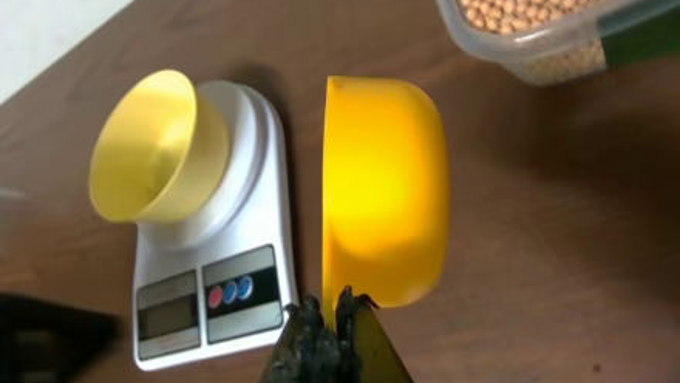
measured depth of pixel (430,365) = 28 cm
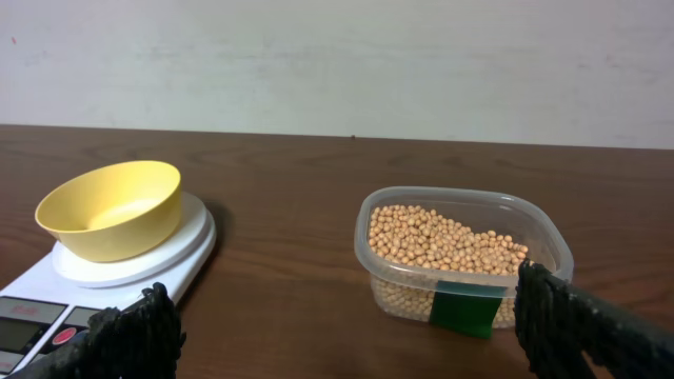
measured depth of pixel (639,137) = 55 cm
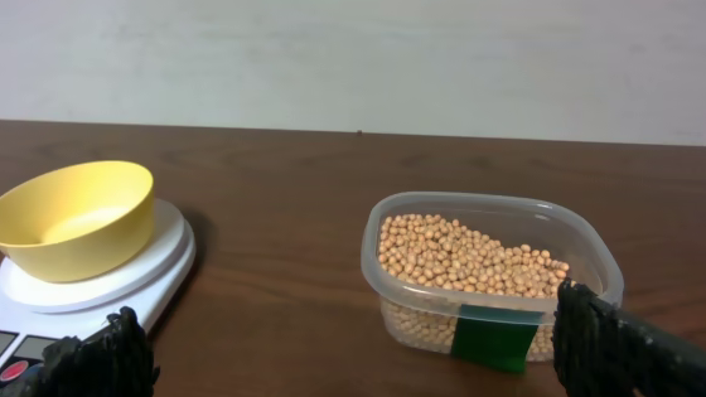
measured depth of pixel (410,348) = 30 cm
